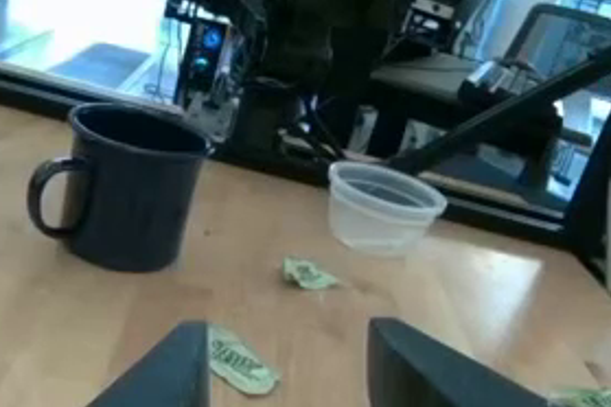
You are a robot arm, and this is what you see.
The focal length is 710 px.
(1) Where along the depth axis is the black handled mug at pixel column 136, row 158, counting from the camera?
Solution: 45.8 cm.
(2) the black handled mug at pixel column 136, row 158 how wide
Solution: 10.1 cm.
